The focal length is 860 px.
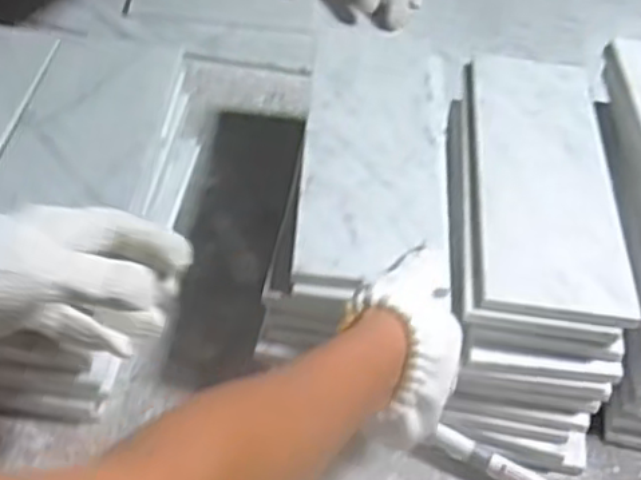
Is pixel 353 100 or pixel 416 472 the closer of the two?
pixel 416 472

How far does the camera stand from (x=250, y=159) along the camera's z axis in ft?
2.651

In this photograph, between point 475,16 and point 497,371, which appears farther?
point 475,16

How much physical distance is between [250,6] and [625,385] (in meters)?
0.592

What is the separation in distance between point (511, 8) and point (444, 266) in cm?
58.2

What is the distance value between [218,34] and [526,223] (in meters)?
0.478

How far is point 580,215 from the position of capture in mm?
609

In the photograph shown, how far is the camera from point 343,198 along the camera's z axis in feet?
1.953

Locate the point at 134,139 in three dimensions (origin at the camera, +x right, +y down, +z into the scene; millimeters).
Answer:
(-140, -75, 652)

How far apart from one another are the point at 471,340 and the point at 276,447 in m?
0.288

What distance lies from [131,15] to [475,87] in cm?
41.6

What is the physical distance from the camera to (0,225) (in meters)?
0.431

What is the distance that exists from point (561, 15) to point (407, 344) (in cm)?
72.9

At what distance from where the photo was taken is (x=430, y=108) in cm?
68.4

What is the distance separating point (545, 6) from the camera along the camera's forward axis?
1059 millimetres

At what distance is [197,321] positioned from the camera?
65.6cm

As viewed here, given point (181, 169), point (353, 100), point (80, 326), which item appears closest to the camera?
point (80, 326)

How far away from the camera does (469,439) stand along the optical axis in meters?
0.580

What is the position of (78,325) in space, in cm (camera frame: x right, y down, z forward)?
(-13.7, 4.9, 49.3)

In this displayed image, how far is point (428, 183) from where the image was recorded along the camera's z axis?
0.615 meters

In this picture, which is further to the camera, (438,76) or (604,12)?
(604,12)

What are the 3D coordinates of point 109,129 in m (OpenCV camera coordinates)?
(-0.159, -0.084, 0.655)

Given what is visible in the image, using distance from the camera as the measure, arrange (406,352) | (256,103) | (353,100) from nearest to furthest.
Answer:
(406,352)
(353,100)
(256,103)
